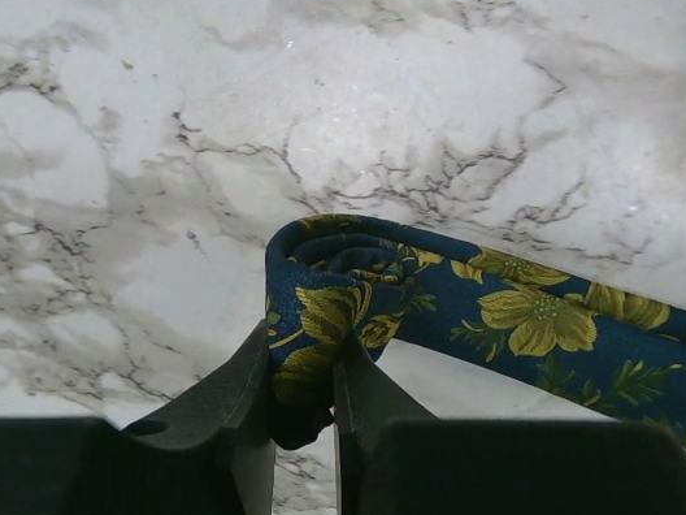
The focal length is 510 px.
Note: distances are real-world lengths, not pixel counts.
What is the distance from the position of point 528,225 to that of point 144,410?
0.194 m

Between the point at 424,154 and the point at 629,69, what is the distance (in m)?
0.078

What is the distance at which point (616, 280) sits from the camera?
0.633 feet

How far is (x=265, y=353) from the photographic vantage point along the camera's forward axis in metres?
0.115

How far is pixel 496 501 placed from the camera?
0.102 ft

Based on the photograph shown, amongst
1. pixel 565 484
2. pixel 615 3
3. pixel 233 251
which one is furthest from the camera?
pixel 233 251

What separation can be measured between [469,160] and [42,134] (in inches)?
7.84

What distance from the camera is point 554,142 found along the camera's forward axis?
193 millimetres

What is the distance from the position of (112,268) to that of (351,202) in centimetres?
12.0

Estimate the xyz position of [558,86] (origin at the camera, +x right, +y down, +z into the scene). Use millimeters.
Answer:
(80, -63, 191)

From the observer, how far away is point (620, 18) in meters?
0.184

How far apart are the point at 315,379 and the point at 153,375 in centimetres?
16.9

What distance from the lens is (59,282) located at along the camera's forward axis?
9.70 inches

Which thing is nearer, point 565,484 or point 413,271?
point 565,484

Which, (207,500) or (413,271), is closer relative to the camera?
(207,500)

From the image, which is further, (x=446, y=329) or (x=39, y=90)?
(x=39, y=90)

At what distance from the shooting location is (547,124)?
0.193 m

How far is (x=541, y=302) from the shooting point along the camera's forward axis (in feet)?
0.608

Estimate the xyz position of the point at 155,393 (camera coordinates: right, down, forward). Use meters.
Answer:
(-0.090, 0.065, 0.241)

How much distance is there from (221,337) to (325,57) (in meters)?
0.129

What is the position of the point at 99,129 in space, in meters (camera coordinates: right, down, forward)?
(-0.113, -0.059, 0.233)

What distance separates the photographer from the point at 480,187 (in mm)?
200

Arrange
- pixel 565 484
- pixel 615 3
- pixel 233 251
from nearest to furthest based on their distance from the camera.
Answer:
pixel 565 484 < pixel 615 3 < pixel 233 251
